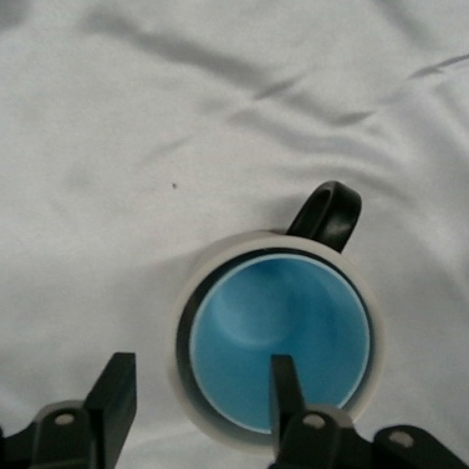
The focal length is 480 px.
Question: Given the gripper's current pointing direction, how far ahead of the fingertips is the blue cup at (278, 330), in cm? Answer in JSON.
Answer: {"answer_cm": 10.0}

Question: How far should you strafe to line up with the blue cup at (278, 330), in cm? Answer in JSON. Use signs: + is right.
Answer: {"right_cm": 3.6}

